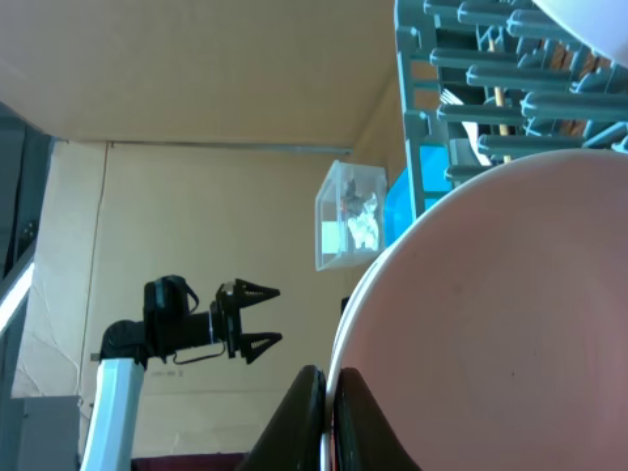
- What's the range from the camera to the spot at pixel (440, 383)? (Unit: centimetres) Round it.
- The spot at pixel (440, 383) sits about 13 centimetres away.
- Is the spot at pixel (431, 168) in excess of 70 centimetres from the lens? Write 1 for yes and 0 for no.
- 0
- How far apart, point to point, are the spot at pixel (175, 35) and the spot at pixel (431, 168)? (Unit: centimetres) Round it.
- ~49 centimetres
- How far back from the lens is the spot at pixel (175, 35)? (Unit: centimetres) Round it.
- 66 centimetres.
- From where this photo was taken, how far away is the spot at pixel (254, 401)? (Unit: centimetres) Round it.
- Maybe 114 centimetres.
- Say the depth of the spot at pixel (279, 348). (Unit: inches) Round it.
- Somewhere near 45 inches.
